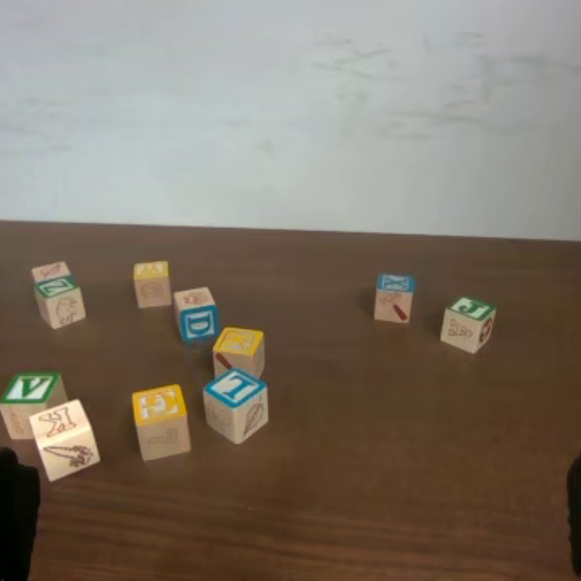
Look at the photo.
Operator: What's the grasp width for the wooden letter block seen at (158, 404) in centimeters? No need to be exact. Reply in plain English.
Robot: The width of the wooden letter block seen at (158, 404) is 3 cm.
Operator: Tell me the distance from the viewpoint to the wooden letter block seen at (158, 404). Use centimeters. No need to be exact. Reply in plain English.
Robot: The wooden letter block seen at (158, 404) is at a depth of 33 cm.
